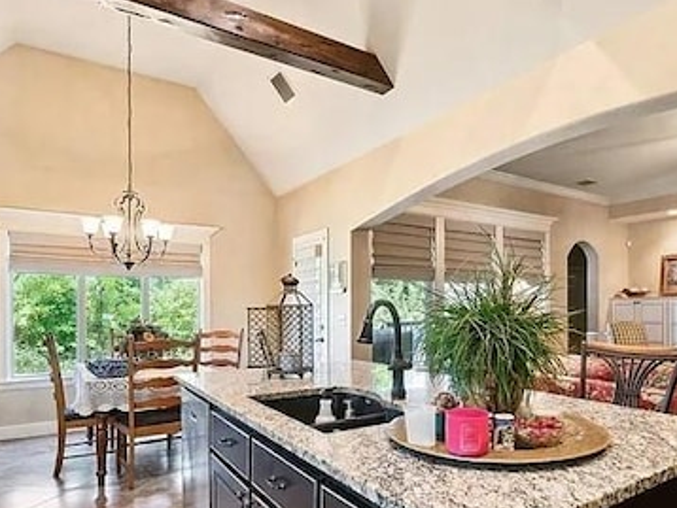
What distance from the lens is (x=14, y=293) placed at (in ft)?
19.3

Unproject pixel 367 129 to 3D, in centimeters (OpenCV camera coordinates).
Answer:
(29, -106, 494)

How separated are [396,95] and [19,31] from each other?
3612mm

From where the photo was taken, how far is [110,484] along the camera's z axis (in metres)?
4.16

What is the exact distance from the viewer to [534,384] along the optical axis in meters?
1.36

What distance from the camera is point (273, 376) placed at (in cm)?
274

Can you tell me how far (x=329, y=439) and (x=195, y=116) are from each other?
5846 millimetres

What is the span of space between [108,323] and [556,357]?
225 inches

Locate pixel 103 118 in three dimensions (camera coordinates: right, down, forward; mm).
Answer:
(-2370, -1363, 6348)

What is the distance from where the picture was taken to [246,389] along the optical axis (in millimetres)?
2367

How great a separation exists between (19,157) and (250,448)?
517cm

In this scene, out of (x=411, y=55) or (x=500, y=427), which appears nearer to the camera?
(x=500, y=427)

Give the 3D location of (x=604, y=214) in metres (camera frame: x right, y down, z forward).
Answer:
(3.92, -0.59, 7.69)

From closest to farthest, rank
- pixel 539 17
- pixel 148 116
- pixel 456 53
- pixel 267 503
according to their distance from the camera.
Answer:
pixel 267 503
pixel 539 17
pixel 456 53
pixel 148 116

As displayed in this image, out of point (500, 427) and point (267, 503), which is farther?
point (267, 503)

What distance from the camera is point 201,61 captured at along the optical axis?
19.9 ft

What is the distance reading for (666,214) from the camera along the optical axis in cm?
713

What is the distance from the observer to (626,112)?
283cm

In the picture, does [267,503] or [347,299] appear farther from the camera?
[347,299]

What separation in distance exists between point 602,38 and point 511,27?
22.4 inches

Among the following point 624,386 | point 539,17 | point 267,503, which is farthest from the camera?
point 539,17

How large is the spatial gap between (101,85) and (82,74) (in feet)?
0.60

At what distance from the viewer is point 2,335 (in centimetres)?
578
